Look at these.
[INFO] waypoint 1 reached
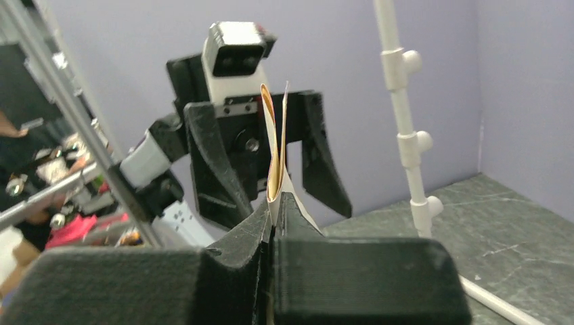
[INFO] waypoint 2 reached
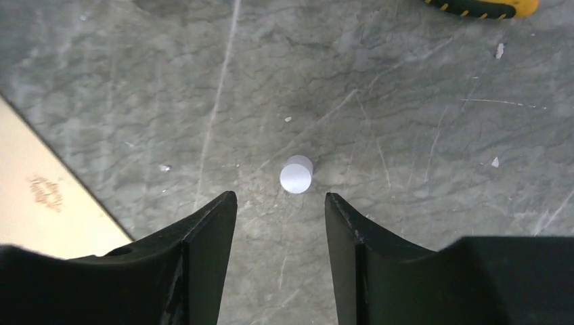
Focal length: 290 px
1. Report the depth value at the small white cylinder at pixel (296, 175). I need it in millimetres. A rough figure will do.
181
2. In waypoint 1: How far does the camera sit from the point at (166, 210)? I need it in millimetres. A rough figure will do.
556
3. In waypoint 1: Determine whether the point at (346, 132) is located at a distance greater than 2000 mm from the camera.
No.
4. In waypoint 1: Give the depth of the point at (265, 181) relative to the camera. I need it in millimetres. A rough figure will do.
286
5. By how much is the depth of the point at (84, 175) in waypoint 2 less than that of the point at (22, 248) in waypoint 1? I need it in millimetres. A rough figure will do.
2224
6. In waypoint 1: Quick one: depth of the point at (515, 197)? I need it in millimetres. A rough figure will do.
781
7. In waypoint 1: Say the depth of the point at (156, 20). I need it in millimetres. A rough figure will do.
697
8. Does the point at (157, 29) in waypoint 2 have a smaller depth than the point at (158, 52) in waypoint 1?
Yes.
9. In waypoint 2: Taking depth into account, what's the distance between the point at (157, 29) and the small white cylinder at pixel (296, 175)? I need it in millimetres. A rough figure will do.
128
